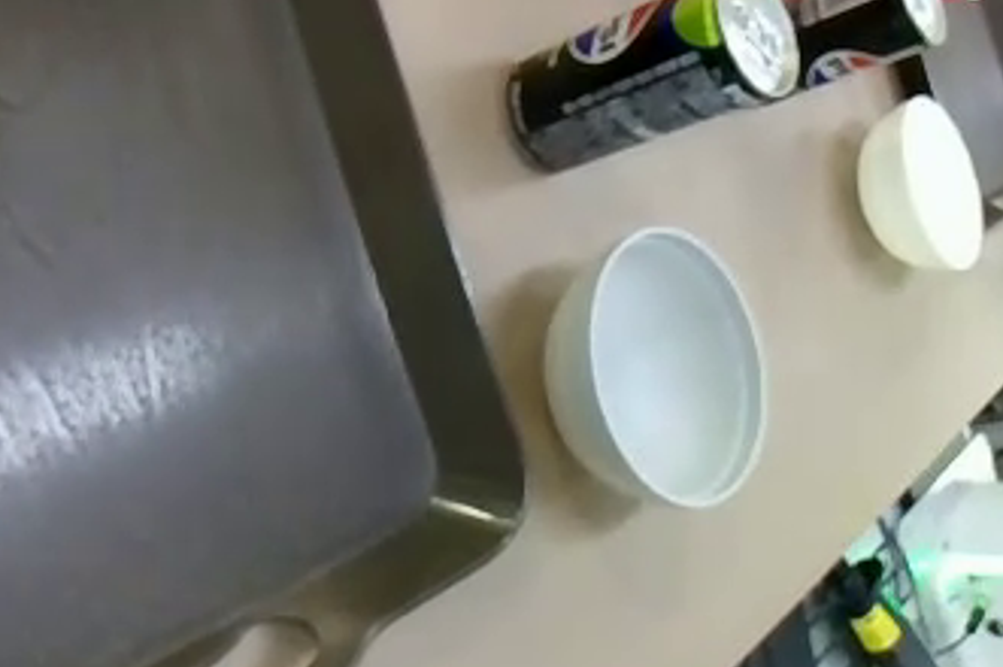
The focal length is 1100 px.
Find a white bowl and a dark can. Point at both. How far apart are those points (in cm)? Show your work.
White bowl: pixel (656, 374), depth: about 46.8 cm
Dark can: pixel (701, 53), depth: about 38.1 cm
Offset across the image: about 11.5 cm
Depth offset = 46.8 - 38.1 = 8.7 cm
Straight-line distance = sqrt(offset across the image^2 + depth offset^2) = sqrt(11.5^2 + 8.7^2) = 14.4 cm
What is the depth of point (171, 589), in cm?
29.6
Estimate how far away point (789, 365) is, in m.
0.587
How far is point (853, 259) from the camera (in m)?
0.670
